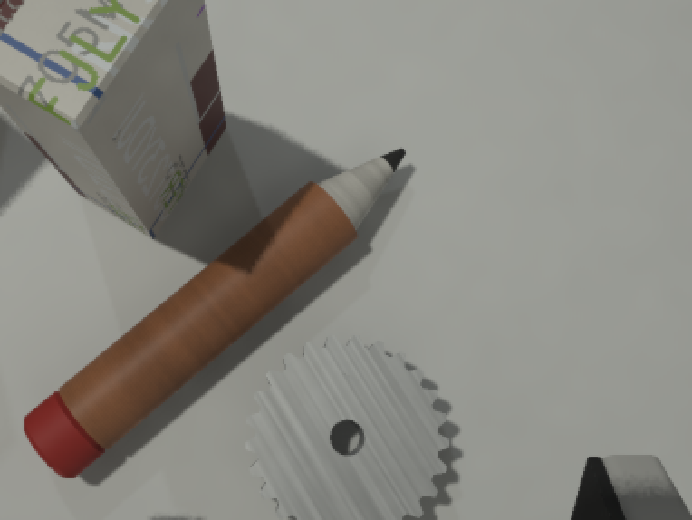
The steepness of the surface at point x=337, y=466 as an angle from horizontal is 1°.
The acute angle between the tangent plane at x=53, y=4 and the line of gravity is 90°.
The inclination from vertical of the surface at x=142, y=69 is 0°.
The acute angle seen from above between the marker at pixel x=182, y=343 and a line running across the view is 41°.
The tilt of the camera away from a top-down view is 11°.
